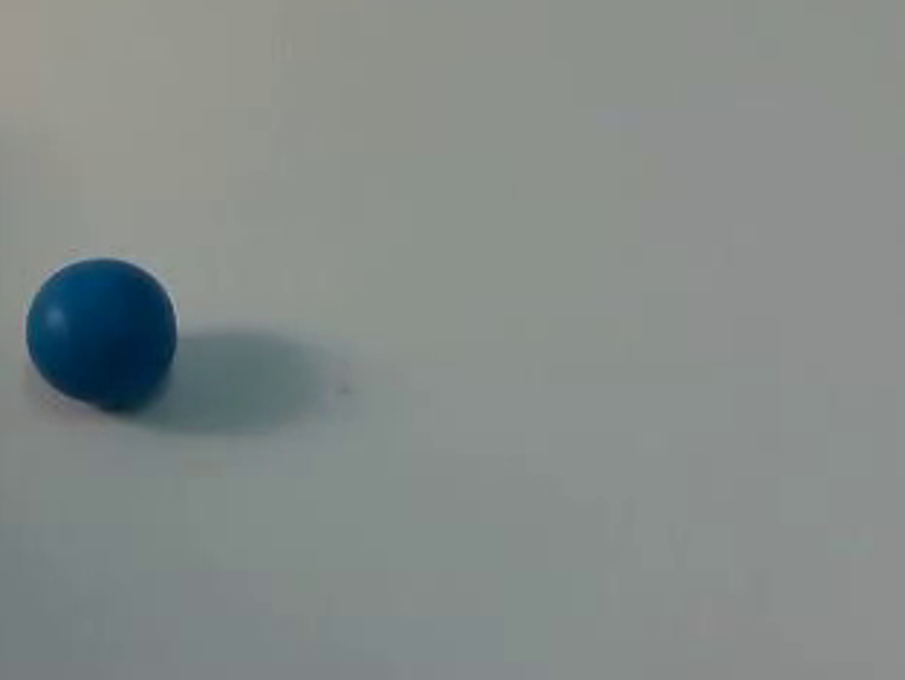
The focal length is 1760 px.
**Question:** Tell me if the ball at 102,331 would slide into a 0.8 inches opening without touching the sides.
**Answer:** No

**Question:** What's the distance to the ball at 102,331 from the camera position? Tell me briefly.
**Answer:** 19.4 inches, roughly.

